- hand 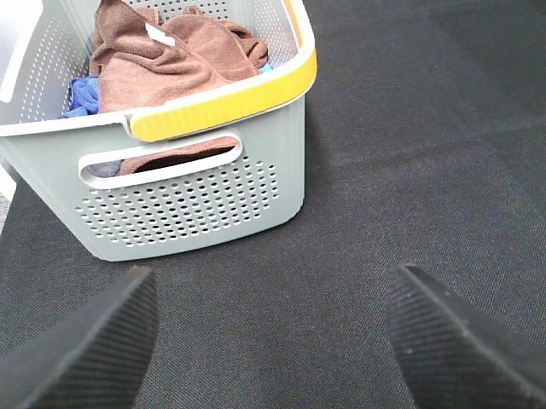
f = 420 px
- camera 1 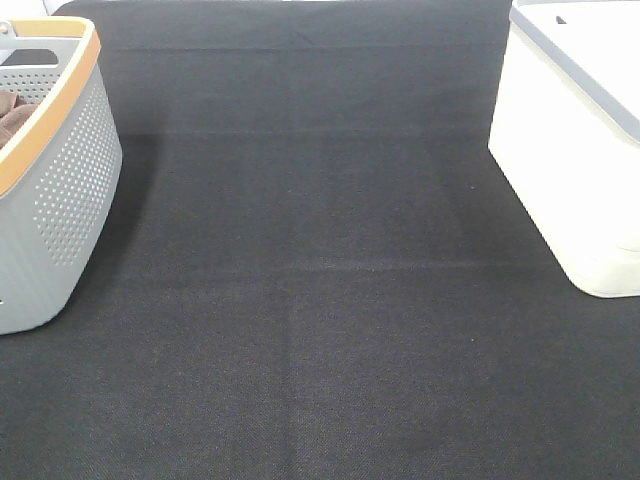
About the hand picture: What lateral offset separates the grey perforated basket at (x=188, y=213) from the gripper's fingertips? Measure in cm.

Left: 7.1 cm

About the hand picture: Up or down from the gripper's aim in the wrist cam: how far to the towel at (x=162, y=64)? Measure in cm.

Up: 3.1 cm

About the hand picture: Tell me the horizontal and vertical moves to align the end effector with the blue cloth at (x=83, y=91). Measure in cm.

Left: 20.9 cm, up: 0.1 cm

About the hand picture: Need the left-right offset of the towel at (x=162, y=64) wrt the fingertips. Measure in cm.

Left: 11.8 cm

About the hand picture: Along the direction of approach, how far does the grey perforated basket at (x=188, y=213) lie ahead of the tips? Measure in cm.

24.0 cm

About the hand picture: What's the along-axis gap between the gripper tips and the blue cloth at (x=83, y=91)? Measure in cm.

39.2 cm

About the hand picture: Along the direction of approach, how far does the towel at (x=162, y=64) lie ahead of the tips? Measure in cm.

40.1 cm

